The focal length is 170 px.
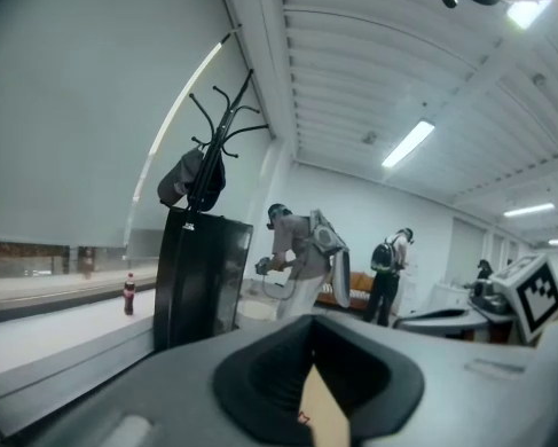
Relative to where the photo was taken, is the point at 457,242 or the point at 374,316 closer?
the point at 374,316

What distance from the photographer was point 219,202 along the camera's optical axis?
1.674 meters

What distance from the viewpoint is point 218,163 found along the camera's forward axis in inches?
30.04

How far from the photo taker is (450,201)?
8.743 ft

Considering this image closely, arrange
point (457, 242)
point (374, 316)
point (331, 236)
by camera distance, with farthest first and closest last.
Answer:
point (457, 242) > point (374, 316) > point (331, 236)

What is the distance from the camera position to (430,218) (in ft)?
9.344

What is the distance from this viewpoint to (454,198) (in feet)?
8.551

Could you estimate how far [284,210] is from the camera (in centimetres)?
150.9

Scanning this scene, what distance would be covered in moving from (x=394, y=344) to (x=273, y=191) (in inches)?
104.39

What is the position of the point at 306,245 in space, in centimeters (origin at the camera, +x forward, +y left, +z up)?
(121.0, -19.6, -16.1)

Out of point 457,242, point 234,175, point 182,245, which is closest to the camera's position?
point 182,245

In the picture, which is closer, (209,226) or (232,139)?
(209,226)

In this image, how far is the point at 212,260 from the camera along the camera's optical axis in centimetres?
83.9

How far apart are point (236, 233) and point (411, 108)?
2.273 meters

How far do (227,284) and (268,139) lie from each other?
2215mm

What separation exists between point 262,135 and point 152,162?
65.56 inches

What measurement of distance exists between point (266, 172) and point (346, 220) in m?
1.739

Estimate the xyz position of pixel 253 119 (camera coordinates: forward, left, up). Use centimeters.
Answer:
(185.6, 31.9, 120.8)

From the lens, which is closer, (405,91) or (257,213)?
(405,91)

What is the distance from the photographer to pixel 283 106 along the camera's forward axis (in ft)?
6.278

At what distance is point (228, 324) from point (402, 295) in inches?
125.00

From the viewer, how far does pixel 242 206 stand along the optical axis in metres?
2.201

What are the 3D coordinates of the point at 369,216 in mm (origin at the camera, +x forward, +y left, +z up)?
(3047, -1755, 155)
